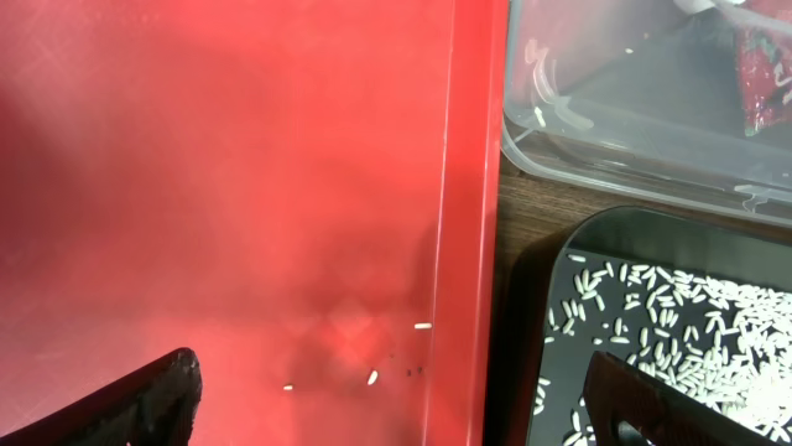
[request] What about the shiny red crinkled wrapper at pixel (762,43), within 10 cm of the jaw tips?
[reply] no
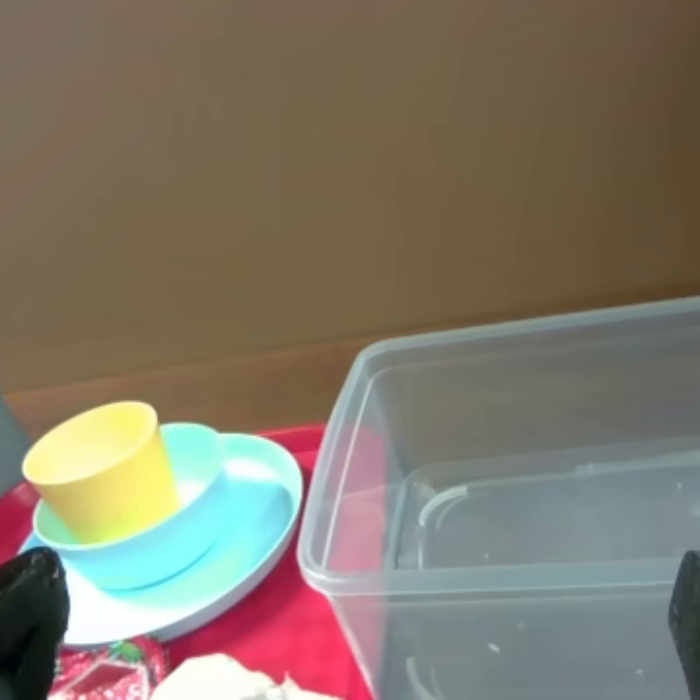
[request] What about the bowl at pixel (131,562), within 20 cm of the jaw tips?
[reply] no
